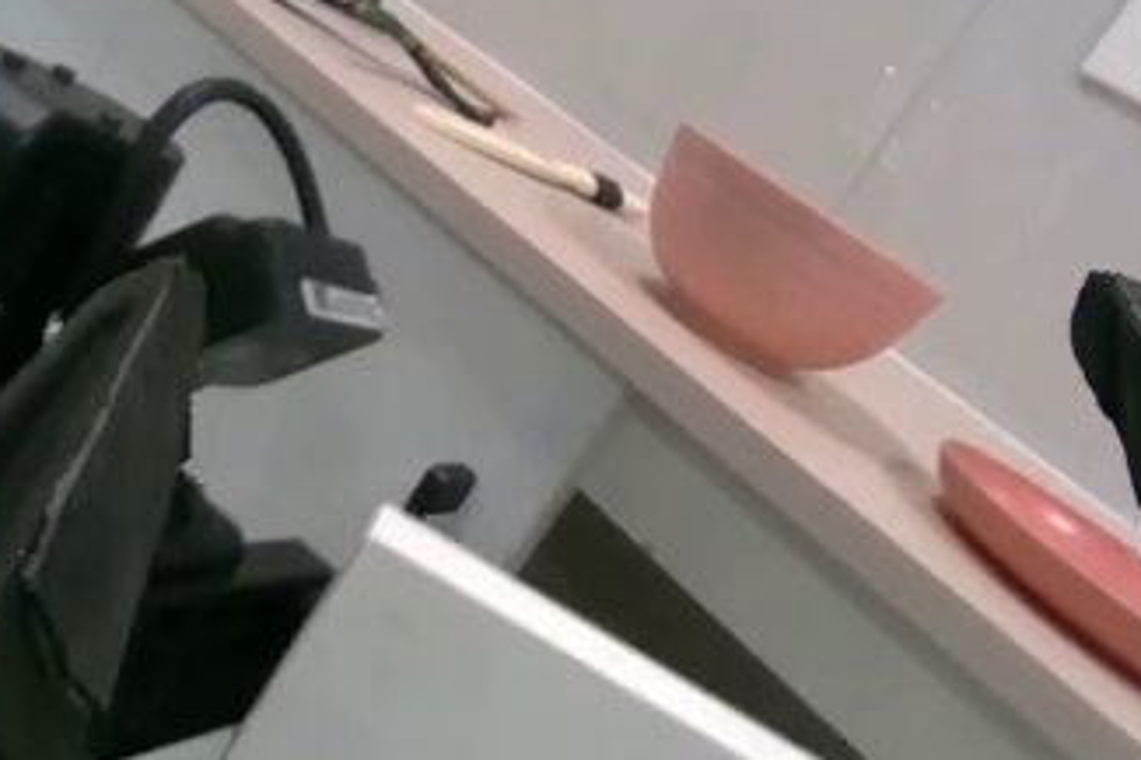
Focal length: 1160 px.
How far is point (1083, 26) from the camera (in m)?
0.90
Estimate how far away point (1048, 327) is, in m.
0.89
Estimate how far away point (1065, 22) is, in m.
0.91
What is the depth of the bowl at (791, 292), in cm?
50.8
